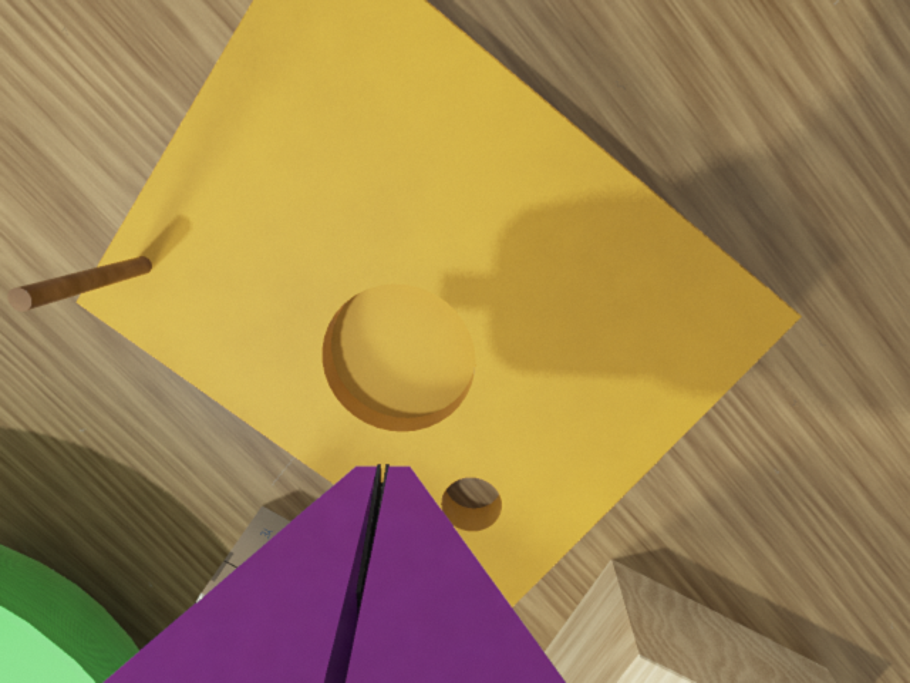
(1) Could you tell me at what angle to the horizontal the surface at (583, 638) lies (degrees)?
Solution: About 90°.
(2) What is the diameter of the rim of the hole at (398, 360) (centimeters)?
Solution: About 4.6 centimeters.
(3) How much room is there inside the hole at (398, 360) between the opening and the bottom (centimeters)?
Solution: About 1.1 centimeters.
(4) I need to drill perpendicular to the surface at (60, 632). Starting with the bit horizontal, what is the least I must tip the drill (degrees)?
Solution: About 17°.
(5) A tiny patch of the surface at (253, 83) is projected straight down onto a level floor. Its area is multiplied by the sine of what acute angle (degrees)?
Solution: About 90°.
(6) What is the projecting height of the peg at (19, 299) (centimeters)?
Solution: About 4.8 centimeters.
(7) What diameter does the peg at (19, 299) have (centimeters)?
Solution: About 0.5 centimeters.
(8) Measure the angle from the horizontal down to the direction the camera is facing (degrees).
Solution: About 74°.
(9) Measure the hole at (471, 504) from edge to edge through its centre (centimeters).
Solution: About 1.9 centimeters.
